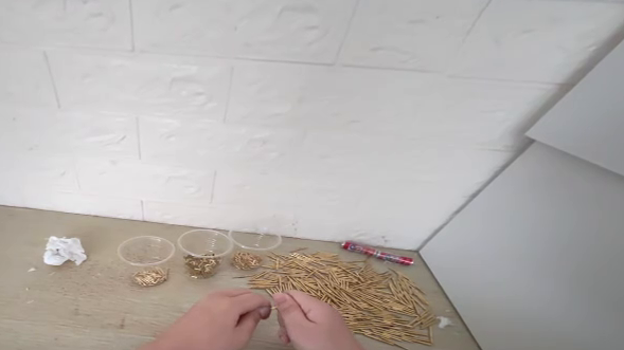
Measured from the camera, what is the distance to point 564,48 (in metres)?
0.435

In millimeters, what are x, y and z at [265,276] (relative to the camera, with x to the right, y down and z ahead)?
(-50, 170, 430)

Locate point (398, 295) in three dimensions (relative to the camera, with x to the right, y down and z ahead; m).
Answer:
(0.115, 0.202, 0.463)

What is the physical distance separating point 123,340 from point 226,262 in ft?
0.632

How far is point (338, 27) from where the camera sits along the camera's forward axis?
1.287ft

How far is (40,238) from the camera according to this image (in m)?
0.391

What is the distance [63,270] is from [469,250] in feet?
1.743

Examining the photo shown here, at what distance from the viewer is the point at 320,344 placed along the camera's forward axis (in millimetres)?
261

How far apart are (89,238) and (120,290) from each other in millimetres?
145

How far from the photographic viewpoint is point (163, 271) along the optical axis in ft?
1.241

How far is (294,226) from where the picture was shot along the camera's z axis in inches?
21.17

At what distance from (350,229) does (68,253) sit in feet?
1.360

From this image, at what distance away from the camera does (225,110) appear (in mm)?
417

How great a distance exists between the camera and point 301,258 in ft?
1.617

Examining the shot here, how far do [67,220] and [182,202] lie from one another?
19.4cm

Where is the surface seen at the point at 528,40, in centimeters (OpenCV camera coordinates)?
(16.7, -13.7, 42.6)

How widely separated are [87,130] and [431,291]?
20.85 inches

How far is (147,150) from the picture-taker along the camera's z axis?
16.95 inches
